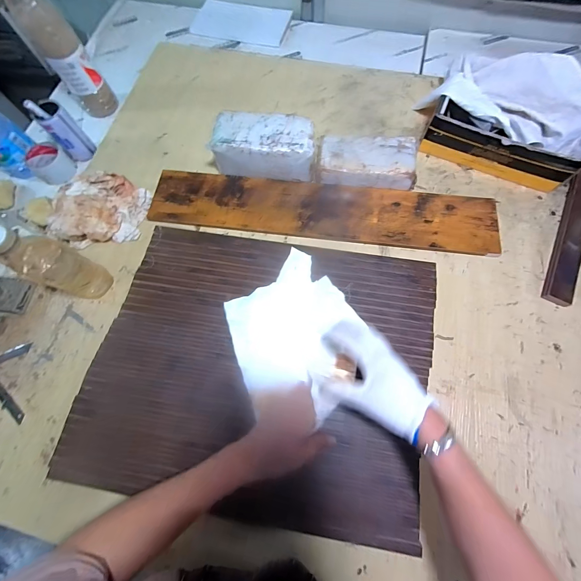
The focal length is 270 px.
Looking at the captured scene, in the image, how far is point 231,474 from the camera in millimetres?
337

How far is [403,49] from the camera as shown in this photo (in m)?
0.800

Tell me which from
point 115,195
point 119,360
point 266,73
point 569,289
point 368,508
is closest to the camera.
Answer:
point 368,508

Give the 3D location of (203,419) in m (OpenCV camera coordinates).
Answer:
(-0.140, 0.208, 0.445)

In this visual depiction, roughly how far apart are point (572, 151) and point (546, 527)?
684 millimetres

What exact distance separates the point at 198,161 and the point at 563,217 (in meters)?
0.828

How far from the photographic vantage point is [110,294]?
574mm

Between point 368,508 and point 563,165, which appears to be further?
point 563,165

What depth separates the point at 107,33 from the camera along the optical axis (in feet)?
2.783

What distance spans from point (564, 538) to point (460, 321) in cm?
34.9

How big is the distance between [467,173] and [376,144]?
0.237 metres

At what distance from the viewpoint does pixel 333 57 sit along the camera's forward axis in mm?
795

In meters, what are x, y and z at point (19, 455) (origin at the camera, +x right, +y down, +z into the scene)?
(-0.474, 0.290, 0.482)

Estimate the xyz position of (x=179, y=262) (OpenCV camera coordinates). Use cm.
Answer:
(-21.8, -5.4, 53.7)

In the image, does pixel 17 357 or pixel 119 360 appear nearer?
pixel 119 360

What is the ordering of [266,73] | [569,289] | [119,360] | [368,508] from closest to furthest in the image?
[368,508], [119,360], [569,289], [266,73]

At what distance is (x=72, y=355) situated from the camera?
535mm

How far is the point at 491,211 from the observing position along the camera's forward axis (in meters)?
0.588

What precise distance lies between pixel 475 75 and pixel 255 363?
2.489 ft

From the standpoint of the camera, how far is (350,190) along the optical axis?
62.7 cm

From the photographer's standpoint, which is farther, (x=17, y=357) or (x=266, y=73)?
(x=266, y=73)

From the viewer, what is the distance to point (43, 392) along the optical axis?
51.4 centimetres

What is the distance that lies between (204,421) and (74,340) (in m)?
0.324
